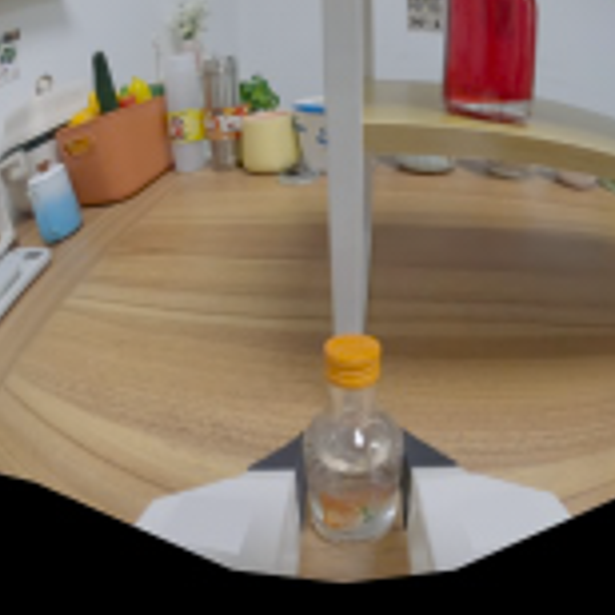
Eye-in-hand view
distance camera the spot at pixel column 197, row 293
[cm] The depth is 30.2 centimetres.
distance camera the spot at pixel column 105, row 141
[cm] The depth is 42.1 centimetres.
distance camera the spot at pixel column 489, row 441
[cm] The depth is 17.1 centimetres.
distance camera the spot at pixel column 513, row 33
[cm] The depth is 7.7 centimetres.
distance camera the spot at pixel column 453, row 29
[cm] The depth is 8.8 centimetres.
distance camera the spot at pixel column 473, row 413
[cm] The depth is 18.7 centimetres.
